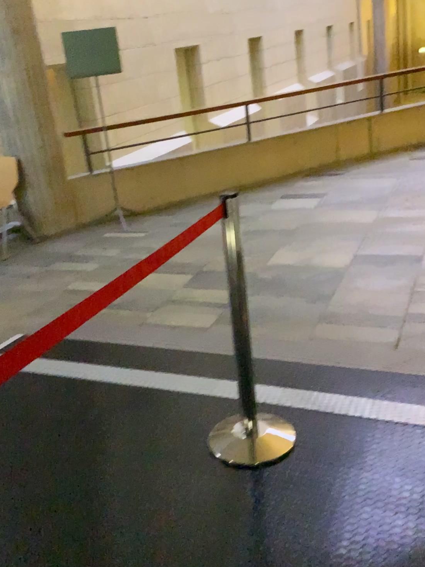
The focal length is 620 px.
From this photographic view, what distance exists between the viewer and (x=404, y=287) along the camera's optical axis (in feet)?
12.7

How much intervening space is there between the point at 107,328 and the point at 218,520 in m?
1.78

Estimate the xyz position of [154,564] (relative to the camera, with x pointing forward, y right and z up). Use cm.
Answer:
(194, -18, -85)

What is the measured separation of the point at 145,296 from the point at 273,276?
89 centimetres

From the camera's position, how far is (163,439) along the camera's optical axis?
259cm

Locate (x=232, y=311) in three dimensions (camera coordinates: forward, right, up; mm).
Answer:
(2301, 75, -102)

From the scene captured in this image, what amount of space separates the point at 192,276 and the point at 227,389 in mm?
1639

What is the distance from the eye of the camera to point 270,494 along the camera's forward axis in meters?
2.20

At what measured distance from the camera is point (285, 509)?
2124mm

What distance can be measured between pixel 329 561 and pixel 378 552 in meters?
0.15

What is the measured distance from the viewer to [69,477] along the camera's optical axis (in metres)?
2.39

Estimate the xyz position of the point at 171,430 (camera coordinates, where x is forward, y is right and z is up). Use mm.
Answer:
(2645, -172, -617)

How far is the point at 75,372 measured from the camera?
3.25m

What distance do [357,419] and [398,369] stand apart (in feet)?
1.57

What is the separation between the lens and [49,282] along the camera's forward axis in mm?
4631

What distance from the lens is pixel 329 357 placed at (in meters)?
3.16

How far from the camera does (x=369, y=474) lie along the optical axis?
2.26 metres
